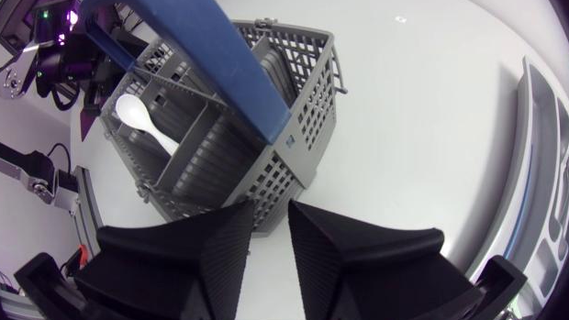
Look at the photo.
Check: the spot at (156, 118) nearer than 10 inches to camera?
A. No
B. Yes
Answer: B
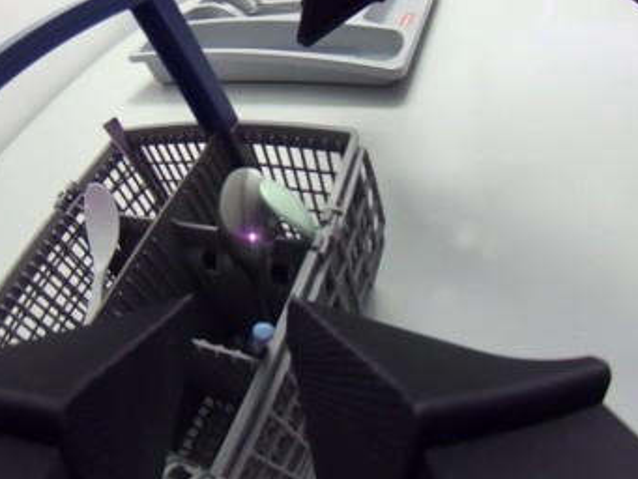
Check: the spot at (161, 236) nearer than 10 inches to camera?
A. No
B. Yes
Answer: B
